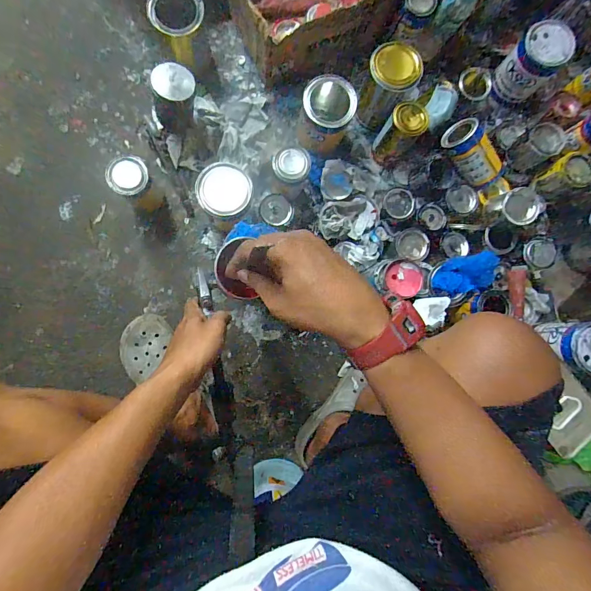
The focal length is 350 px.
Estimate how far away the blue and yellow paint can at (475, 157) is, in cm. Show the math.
Endpoints: (453, 124), (492, 183)
Physical size ≈ 14.9 cm
Apparent size = √((492 - 453)² + (183 - 124)²) = 71 px
Distance from the camera = focal length × physical size / apparent size = 350 × 14.9 / 71 = 73.5 cm
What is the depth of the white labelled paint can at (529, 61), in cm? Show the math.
Endpoints: (566, 23), (501, 102)
Physical size ≈ 22.4 cm
Apparent size = √((566 - 501)² + (102 - 23)²) = 102 px
Distance from the camera = focal length × physical size / apparent size = 350 × 22.4 / 102 = 76.9 cm
